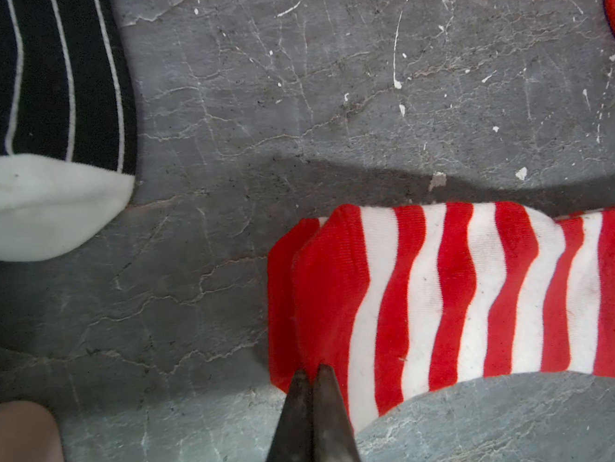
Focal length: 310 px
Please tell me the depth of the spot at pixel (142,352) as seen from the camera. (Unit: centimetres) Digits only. 13.6
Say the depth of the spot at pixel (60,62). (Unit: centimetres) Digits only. 12.3
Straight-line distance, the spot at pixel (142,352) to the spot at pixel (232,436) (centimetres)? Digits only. 5.2
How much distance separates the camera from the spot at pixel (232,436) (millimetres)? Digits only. 142
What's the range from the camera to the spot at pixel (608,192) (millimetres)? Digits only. 179
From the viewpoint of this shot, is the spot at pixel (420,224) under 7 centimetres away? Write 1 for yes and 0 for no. 0
